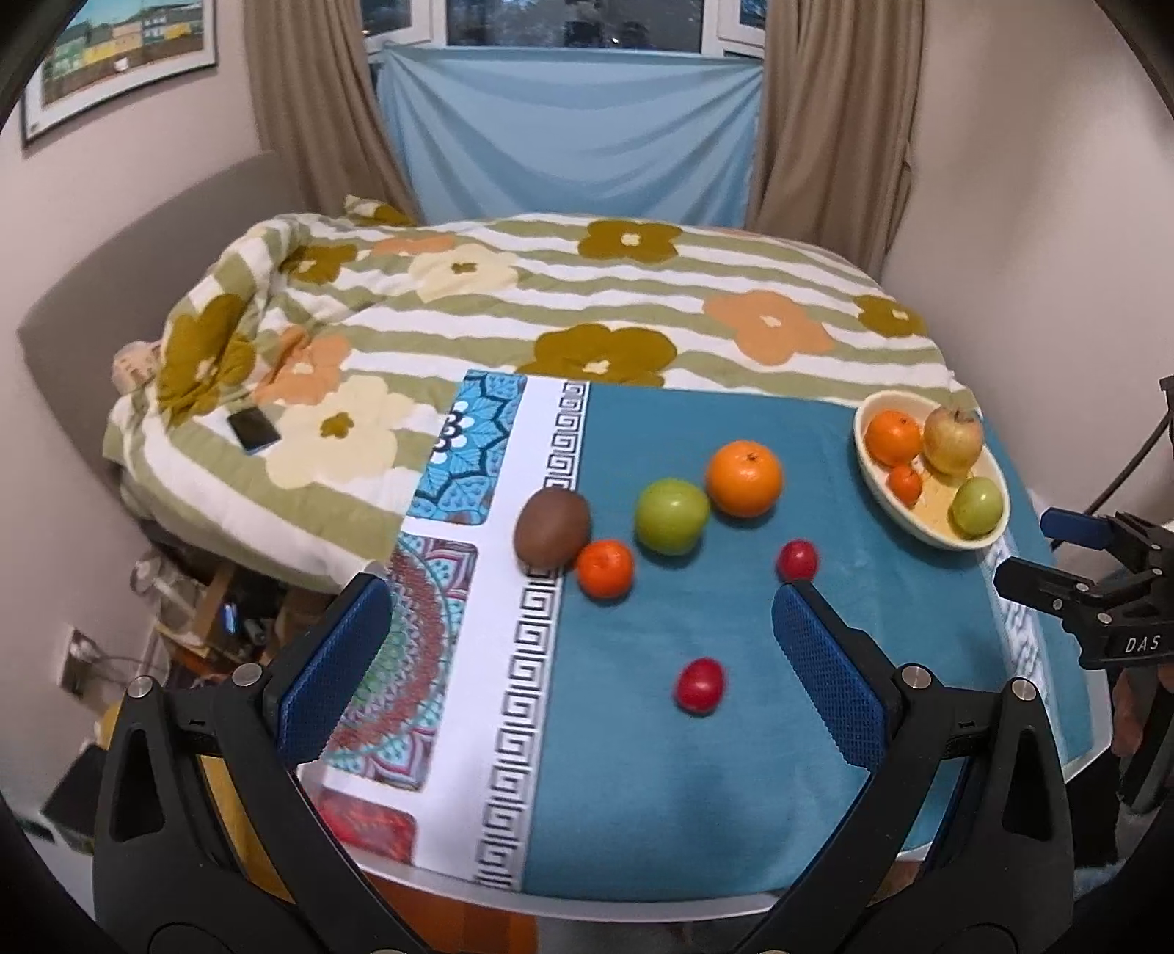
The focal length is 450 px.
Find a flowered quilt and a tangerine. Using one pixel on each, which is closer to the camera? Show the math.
Flowered quilt: pixel (352, 326), depth: about 86.9 cm
Tangerine: pixel (743, 475), depth: about 31.2 cm
Comparison: 31.2 < 86.9
Answer: tangerine
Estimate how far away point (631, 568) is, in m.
0.283
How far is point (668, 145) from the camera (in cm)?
126.1
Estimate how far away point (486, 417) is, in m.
0.410
